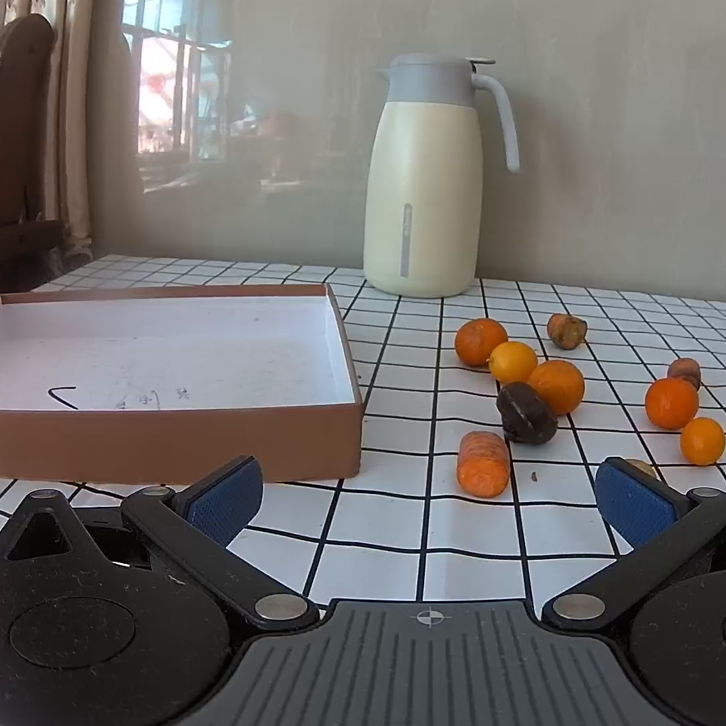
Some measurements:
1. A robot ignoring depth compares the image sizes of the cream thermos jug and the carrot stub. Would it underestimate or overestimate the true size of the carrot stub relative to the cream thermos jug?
Overestimate
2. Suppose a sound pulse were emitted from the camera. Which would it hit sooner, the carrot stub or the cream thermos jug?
The carrot stub
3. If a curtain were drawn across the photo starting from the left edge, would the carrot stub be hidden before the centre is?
No
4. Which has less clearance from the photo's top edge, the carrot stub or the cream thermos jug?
The cream thermos jug
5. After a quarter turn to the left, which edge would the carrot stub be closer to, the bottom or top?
Top
